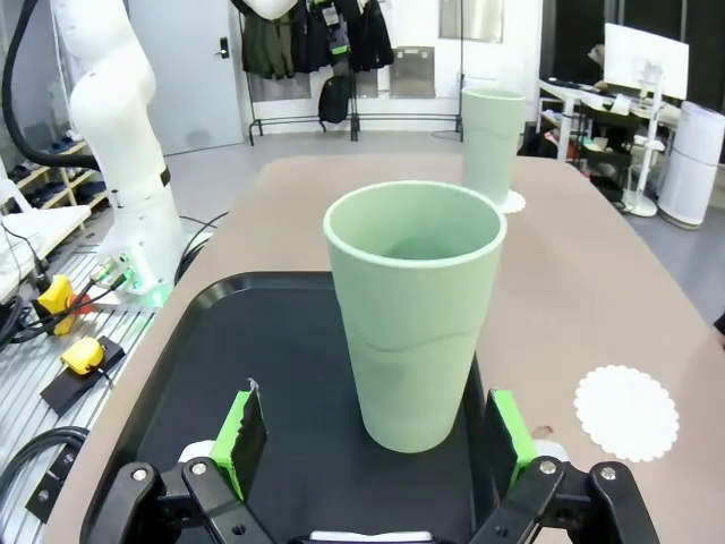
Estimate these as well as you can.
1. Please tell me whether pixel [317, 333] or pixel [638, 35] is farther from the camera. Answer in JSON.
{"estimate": "pixel [638, 35]"}
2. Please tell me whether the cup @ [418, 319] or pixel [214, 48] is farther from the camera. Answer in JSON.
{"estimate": "pixel [214, 48]"}
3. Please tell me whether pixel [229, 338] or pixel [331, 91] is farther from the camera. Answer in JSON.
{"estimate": "pixel [331, 91]"}
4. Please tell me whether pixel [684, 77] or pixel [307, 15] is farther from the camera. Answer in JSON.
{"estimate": "pixel [307, 15]"}
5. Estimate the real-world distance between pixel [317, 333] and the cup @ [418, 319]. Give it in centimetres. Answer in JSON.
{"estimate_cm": 20}
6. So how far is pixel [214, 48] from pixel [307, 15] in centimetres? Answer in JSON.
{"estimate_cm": 97}
